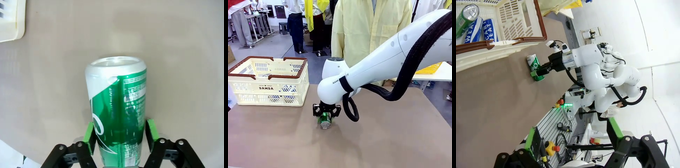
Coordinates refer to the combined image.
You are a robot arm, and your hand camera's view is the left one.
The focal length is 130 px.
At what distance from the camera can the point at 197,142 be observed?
141 millimetres

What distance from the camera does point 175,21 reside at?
0.319 ft

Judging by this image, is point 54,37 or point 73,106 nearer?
point 54,37

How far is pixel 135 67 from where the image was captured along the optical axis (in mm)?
93

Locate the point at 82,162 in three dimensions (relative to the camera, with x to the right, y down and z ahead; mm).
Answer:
(-19, 54, 79)

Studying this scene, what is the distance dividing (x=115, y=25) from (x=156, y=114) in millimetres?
110

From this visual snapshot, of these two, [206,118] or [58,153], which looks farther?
[206,118]

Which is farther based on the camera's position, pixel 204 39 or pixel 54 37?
pixel 54 37

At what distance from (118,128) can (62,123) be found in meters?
0.127

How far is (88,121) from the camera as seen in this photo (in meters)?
0.174

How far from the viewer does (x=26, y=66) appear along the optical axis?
16.7 cm

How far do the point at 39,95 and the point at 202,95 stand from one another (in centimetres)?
22.7

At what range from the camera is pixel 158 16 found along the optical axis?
10.0 centimetres

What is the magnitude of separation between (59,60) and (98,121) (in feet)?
0.301

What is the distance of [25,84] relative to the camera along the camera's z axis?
18.3 cm

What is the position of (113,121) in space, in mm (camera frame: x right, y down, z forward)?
(4, 27, 99)

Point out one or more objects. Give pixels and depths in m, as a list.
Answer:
- green can (119, 101): 0.095 m

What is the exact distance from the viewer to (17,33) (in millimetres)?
128
